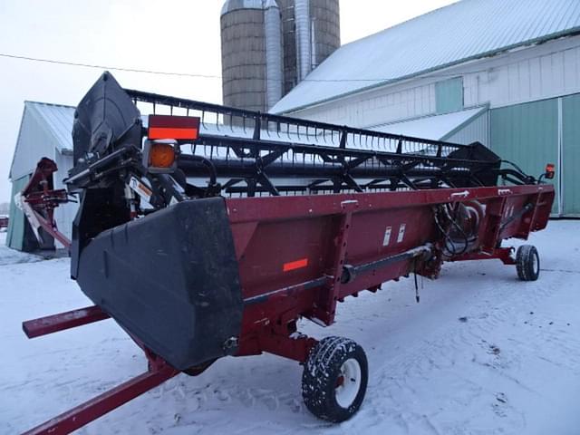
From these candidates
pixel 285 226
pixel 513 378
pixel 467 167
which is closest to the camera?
pixel 285 226

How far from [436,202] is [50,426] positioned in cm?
287

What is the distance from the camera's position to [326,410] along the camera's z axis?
2.23m

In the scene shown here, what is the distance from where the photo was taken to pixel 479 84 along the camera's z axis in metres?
13.2

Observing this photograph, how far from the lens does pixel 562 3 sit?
1288 centimetres

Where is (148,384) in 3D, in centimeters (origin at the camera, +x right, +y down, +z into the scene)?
(-67, 79, 204)

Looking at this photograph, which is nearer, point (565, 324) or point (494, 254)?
point (565, 324)

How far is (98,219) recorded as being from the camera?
2.52m

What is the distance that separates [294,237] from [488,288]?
3.64m

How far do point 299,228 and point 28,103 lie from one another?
11.0 meters

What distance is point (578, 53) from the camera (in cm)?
1109

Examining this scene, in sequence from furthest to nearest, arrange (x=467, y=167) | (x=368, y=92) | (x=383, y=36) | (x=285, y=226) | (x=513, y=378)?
1. (x=383, y=36)
2. (x=368, y=92)
3. (x=467, y=167)
4. (x=513, y=378)
5. (x=285, y=226)

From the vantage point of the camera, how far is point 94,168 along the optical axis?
7.45 feet

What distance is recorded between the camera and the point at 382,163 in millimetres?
4906

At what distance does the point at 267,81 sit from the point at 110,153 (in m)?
19.0

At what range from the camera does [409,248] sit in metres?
3.57

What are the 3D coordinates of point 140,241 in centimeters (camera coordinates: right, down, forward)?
(-65, 10, 185)

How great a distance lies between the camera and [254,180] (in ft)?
11.8

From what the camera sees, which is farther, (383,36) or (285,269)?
(383,36)

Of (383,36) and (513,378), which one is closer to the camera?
(513,378)

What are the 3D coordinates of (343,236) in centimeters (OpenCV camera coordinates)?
(31, 12, 255)

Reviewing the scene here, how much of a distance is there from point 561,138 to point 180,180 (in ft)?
41.4

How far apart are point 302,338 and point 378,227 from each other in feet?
3.23
